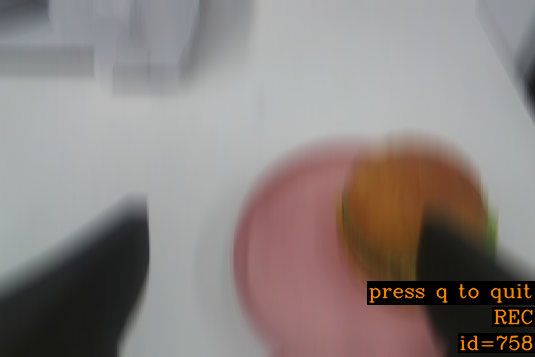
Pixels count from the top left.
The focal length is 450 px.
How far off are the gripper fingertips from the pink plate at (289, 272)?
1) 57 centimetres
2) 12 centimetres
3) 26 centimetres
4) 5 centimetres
3
